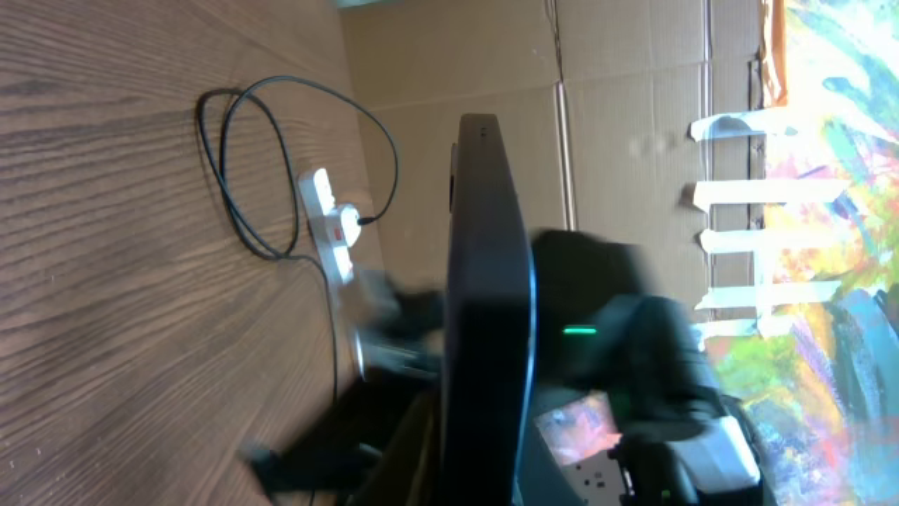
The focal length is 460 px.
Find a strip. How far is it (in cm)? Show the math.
Location: (760, 190)
Edge pixels: (692, 197), (841, 191)
Span in pixels = √((841 − 692)² + (197 − 191)²) = 149 px
Actual span ≈ 33.1 cm
Distance = focal length × actual span / span in pixels = 460 × 33.1 / 149 = 102.2 cm
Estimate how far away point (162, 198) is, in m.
0.340
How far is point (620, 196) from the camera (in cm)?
101.9
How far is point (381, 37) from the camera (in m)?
0.956
